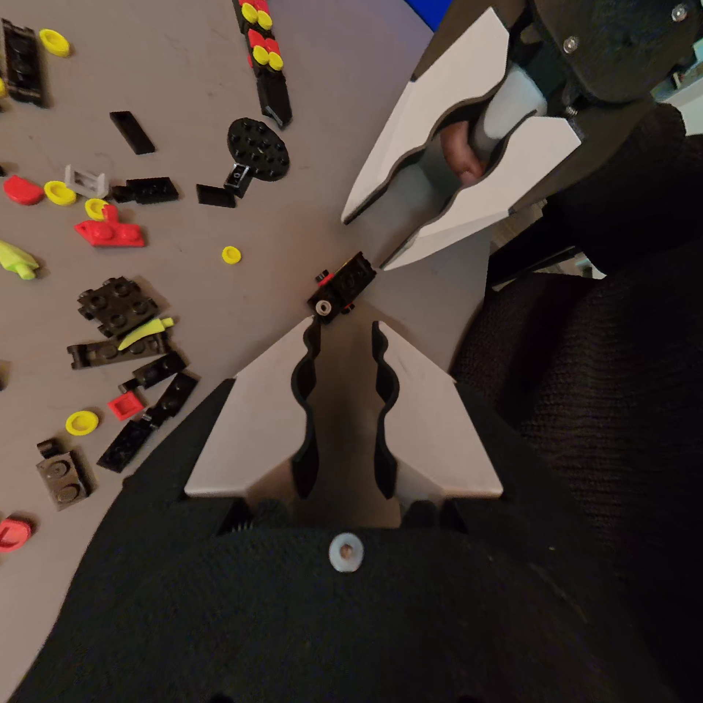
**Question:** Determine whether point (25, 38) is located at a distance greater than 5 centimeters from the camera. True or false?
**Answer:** true

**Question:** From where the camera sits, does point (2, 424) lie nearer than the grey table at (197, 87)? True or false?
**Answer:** true

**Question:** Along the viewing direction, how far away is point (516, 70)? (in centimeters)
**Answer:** Point (516, 70) sits about 14.0 centimeters away.

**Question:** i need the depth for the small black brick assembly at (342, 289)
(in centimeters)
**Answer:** 15.7 centimeters, roughly.

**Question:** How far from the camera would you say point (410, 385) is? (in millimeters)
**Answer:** Around 93 millimeters.

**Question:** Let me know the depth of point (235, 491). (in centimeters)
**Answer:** 6.3 centimeters.

